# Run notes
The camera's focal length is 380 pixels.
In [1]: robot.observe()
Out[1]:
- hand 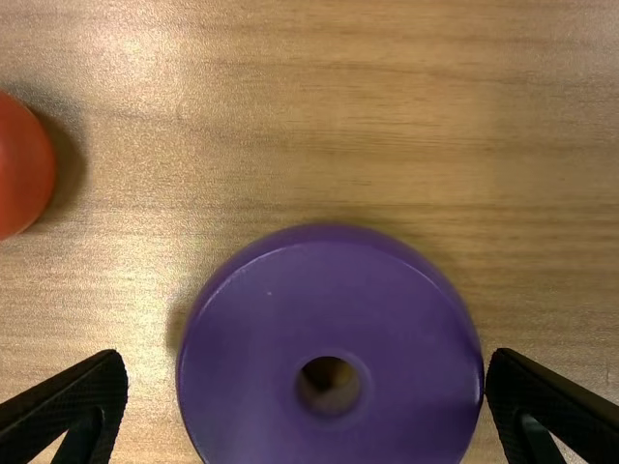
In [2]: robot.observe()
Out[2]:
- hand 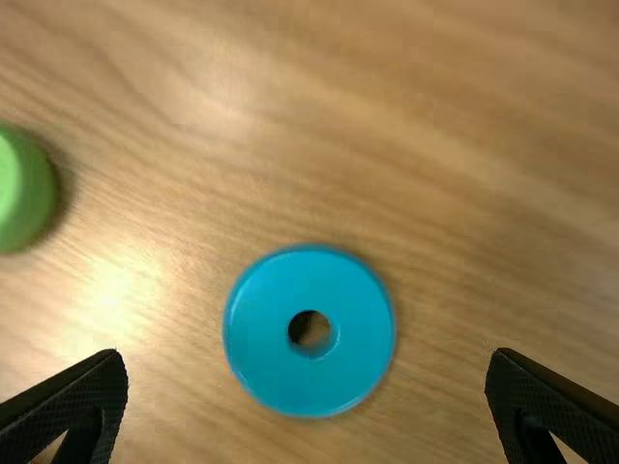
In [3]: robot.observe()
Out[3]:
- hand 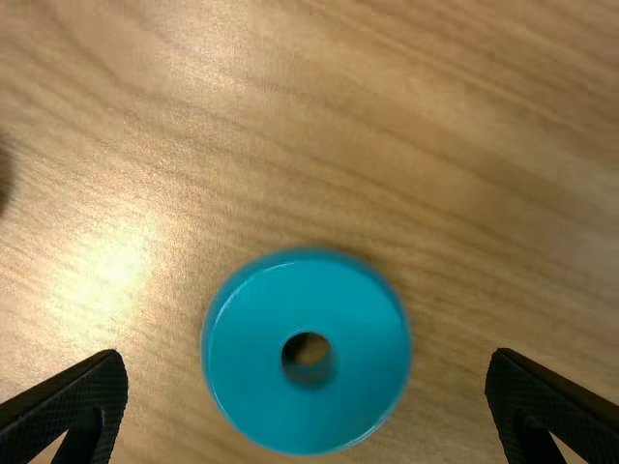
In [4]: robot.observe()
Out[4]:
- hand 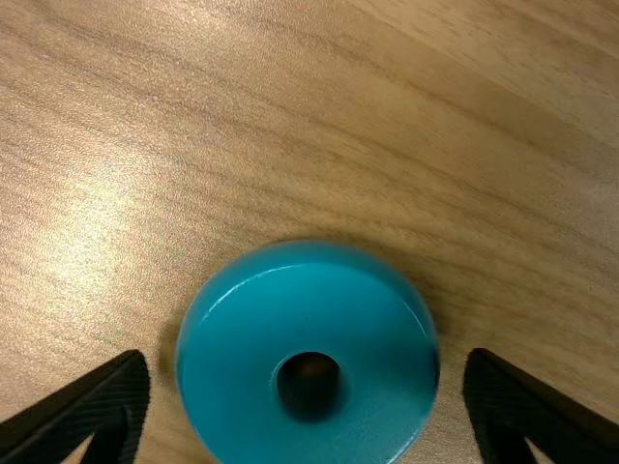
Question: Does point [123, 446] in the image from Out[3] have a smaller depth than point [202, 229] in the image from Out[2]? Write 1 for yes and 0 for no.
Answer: 1

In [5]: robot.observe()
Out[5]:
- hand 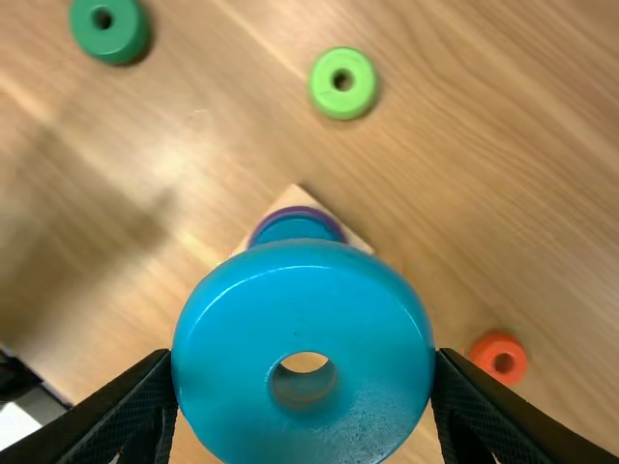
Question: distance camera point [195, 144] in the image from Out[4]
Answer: 9.2 centimeters

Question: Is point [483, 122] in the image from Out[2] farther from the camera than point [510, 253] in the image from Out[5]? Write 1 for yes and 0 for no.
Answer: 0

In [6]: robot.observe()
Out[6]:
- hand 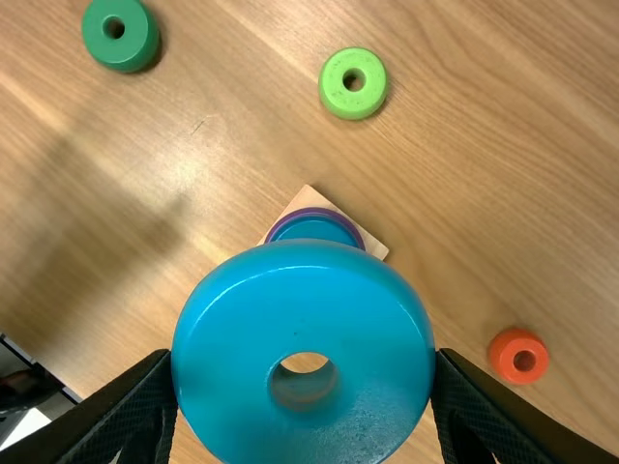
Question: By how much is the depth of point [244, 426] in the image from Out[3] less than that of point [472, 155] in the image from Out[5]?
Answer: 19.6 centimeters

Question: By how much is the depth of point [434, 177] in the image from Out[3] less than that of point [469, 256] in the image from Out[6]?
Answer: 18.3 centimeters

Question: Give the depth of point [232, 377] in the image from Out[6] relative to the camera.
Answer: 8.2 centimeters

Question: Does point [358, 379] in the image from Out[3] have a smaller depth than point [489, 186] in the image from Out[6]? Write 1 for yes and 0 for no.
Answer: 1

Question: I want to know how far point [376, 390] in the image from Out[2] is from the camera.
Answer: 14.5 centimeters

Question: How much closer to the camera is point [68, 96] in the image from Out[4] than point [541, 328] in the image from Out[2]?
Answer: 5.8 centimeters

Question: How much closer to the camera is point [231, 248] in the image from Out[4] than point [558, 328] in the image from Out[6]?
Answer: 21.1 centimeters

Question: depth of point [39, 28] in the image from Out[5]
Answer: 30.3 centimeters

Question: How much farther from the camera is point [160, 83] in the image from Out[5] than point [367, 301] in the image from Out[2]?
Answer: 17.5 centimeters

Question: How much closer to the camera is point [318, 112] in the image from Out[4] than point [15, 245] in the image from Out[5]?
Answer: 22.6 centimeters

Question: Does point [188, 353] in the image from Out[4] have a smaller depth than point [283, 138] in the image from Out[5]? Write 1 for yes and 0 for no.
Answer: 1

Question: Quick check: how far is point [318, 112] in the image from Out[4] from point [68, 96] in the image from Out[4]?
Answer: 6.1 centimeters

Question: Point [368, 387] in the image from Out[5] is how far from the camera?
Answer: 8.4 centimeters

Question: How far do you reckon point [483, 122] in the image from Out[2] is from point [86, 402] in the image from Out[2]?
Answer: 16.6 centimeters

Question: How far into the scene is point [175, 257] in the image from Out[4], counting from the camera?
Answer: 9.7 centimeters

